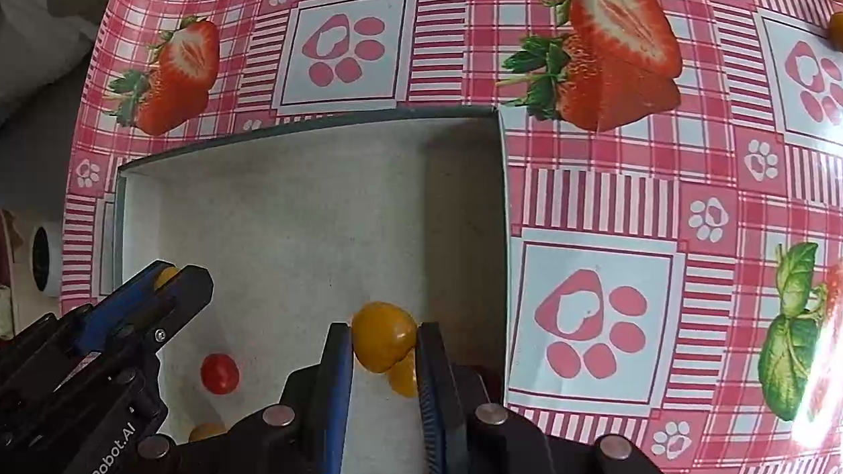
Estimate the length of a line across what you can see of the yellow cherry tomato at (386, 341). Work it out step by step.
Actual size ≈ 2.0 cm
Opposite edges: (357, 312), (403, 358)
Size in the image = √((403 - 357)² + (358 - 312)²) = 65 px
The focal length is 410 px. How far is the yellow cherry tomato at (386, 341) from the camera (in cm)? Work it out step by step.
Distance from the camera = focal length × actual size / size in the image = 410 × 2.0 / 65 = 12.6 cm
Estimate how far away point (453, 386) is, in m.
0.089
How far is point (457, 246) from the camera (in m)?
0.168
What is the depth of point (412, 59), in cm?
18.5
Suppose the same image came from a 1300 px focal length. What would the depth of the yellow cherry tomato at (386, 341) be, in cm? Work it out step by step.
Distance from the camera = focal length × actual size / size in the image = 1300 × 2.0 / 65 = 40.0 cm
